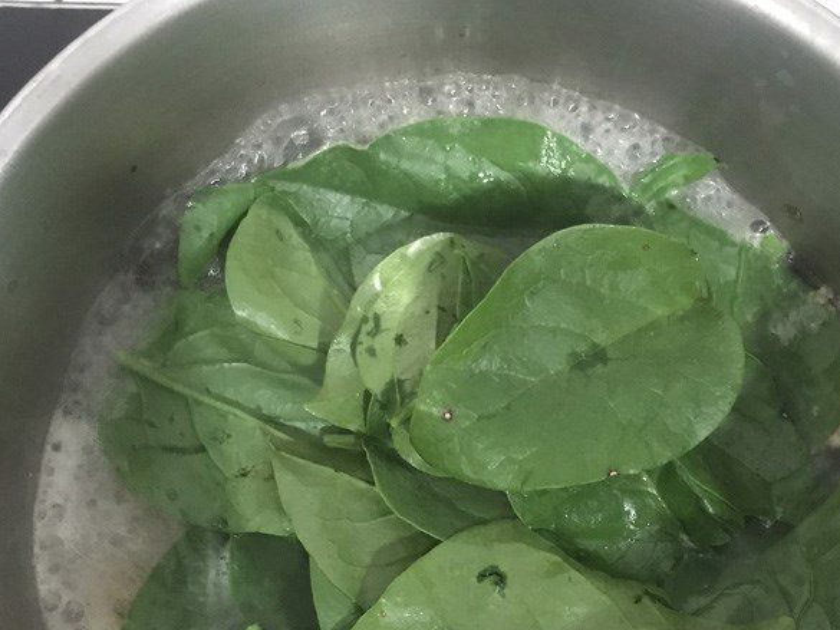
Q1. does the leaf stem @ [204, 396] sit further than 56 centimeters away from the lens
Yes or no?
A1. no

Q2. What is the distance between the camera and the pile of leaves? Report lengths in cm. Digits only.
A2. 32.1

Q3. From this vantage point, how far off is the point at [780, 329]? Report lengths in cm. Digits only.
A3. 36.2

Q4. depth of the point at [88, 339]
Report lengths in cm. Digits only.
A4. 36.7

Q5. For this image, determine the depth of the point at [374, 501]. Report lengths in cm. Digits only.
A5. 32.8

